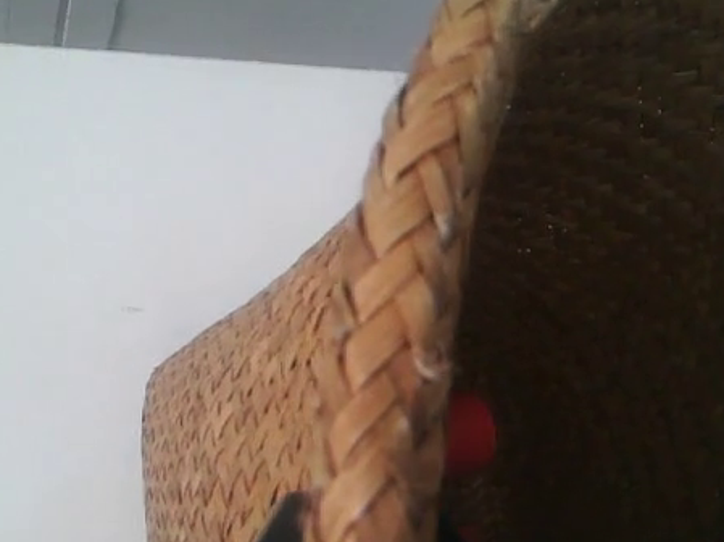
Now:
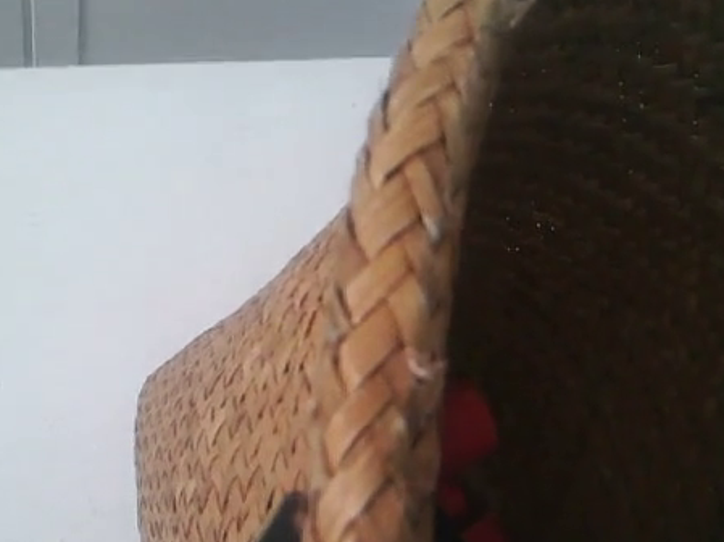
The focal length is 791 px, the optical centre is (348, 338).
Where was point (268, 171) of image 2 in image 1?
hidden
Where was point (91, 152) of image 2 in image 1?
[194, 208]
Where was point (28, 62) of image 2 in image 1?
[118, 47]
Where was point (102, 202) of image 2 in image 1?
[204, 287]
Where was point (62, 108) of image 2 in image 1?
[161, 135]
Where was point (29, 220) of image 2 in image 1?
[116, 310]
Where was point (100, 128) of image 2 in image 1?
[206, 170]
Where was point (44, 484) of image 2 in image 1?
out of view
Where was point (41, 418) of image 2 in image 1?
out of view
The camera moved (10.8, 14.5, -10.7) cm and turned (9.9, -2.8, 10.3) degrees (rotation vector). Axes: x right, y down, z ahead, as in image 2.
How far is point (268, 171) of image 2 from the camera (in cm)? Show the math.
Same point in image 1: hidden, so can't triangulate
Depth by eye ≈ 57.6 cm
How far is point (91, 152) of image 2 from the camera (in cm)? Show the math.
Same point in image 1: (194, 208)
Lens distortion: small
Corrected for the turn = (194, 208) rotated by (-9.9, 2.8, -10.3) degrees = (227, 371)
Parallax in y = 371 − 152 = 219 px
Pixels from centre = 371 − 338 = 33 px
Depth = (focal length × move down − pixels from centre × move ahead) / parallax = (791 × 14.5 − 33 × (-10.7)) / 219 = (11469.5 − (-353.1)) / 219 = 11822.6 / 219 = 54.0 cm
